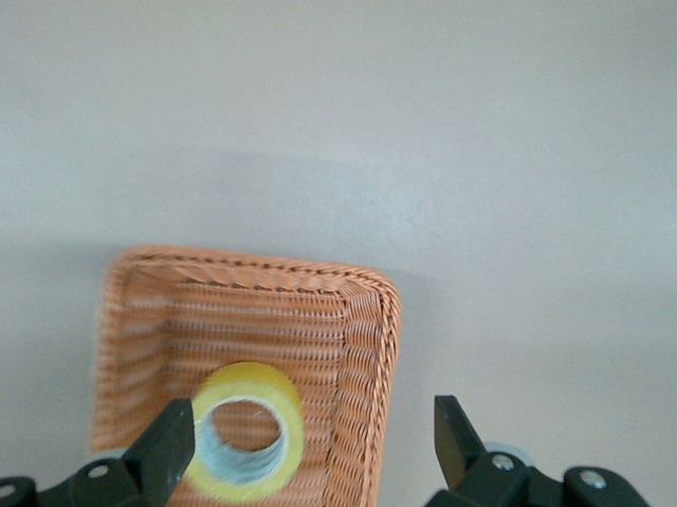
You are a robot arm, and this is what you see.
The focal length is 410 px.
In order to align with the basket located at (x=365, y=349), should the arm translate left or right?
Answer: right
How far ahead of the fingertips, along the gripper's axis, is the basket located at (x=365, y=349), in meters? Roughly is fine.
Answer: about 0.21 meters
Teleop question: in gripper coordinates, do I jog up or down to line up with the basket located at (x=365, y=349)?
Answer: down
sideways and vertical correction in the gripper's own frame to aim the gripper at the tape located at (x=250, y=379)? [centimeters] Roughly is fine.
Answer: 7 centimeters left, 7 centimeters down
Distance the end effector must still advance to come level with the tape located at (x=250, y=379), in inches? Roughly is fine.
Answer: about 7 inches
